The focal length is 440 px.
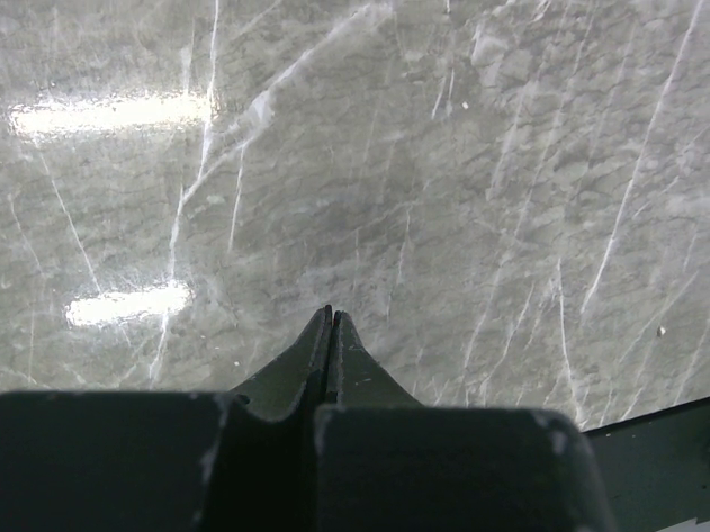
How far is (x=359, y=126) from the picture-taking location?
0.253m

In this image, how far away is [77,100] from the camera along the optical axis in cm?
21.5

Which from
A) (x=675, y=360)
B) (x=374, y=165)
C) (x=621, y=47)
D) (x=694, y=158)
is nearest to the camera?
(x=374, y=165)

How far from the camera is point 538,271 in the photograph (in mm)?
305

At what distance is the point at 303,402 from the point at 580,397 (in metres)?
0.334

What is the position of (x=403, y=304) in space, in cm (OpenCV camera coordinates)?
(3.1, 2.5, 28.5)

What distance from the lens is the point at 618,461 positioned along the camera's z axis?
364 millimetres

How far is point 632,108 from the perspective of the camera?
0.970 ft

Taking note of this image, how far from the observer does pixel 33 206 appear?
8.69 inches

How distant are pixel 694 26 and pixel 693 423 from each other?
1.038 feet

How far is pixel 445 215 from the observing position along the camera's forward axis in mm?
278

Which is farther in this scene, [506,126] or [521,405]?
[521,405]

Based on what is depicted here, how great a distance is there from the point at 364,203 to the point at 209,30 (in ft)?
0.399

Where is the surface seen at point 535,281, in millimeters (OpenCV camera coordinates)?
(126, 11, 307)

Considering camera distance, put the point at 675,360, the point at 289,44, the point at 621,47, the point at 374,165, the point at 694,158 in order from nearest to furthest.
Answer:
the point at 289,44, the point at 374,165, the point at 621,47, the point at 694,158, the point at 675,360

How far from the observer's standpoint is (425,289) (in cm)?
28.7

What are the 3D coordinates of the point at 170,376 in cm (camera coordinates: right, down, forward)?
(-10.9, 6.5, 25.8)

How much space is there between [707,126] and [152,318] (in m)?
0.395

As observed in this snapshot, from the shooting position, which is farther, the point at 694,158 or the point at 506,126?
the point at 694,158

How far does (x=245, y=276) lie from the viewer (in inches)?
10.06

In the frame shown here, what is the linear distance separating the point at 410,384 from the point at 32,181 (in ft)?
0.815

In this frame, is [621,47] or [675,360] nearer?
[621,47]

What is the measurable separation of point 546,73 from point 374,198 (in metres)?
0.135
